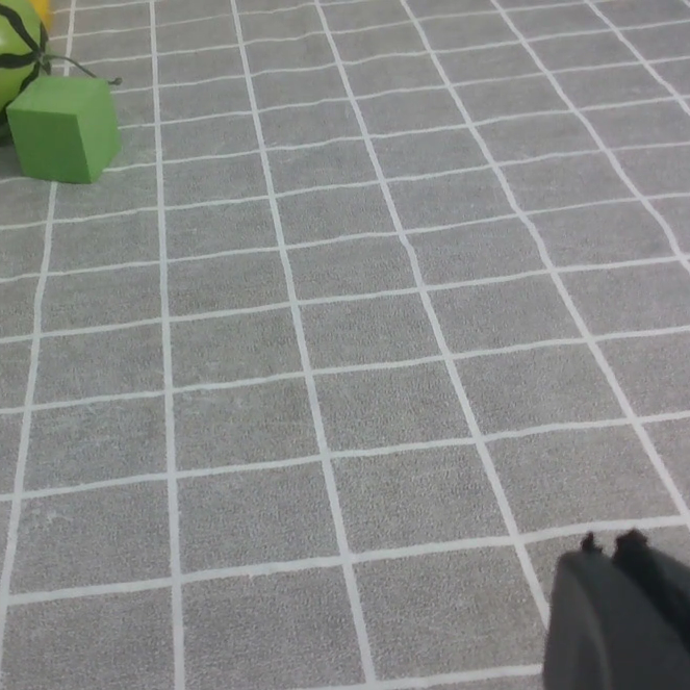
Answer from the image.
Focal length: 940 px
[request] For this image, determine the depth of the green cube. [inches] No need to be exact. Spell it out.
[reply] sixteen inches
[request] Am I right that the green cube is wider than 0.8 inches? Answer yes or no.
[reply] yes
